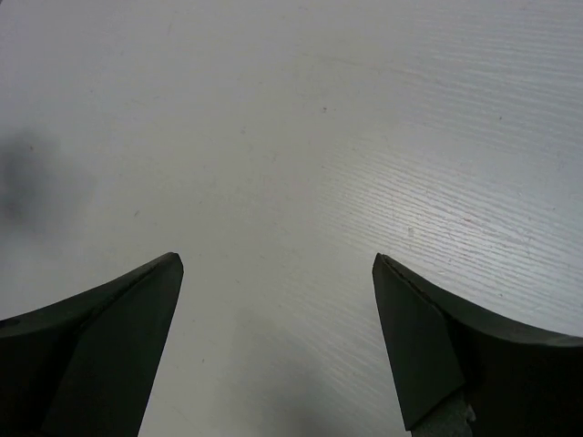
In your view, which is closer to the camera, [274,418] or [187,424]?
[274,418]

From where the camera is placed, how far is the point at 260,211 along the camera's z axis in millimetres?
267

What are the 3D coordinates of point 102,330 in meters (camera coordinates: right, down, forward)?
(-0.047, 0.026, 0.088)

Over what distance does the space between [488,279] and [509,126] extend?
0.306 feet

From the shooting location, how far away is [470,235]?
20.7 cm

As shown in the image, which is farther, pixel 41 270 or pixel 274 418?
pixel 41 270

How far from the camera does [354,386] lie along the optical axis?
8.36 inches

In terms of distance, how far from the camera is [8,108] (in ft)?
1.47

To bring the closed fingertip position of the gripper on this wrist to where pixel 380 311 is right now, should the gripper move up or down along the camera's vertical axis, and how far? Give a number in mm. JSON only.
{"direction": "down", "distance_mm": 18}

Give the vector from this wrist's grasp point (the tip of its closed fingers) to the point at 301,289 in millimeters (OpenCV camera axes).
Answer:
(13, 27, 91)

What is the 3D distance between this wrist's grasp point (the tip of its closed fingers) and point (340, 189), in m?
0.11

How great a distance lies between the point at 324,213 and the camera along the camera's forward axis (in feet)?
0.81

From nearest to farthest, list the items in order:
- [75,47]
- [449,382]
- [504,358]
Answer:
1. [504,358]
2. [449,382]
3. [75,47]

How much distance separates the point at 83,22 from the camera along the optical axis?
1.398ft

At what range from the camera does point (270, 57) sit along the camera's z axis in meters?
0.30

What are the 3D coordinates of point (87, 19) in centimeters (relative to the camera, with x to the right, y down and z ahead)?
(-24.5, -24.5, 42.3)

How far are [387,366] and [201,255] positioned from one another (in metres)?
0.16

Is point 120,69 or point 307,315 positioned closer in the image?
point 307,315

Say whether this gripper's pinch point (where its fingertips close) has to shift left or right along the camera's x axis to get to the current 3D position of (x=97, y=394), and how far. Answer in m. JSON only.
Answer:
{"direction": "left", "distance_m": 0.041}

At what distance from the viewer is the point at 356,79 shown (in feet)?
0.86

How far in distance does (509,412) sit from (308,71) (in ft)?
0.88

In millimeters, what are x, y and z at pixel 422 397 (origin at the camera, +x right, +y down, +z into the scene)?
(36, 48, 97)

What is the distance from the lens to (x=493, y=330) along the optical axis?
7.3 cm

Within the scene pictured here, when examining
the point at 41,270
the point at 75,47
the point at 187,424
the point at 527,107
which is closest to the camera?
the point at 527,107

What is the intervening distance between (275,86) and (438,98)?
126mm

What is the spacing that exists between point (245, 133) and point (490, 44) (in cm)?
18.2

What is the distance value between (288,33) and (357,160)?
0.444 feet
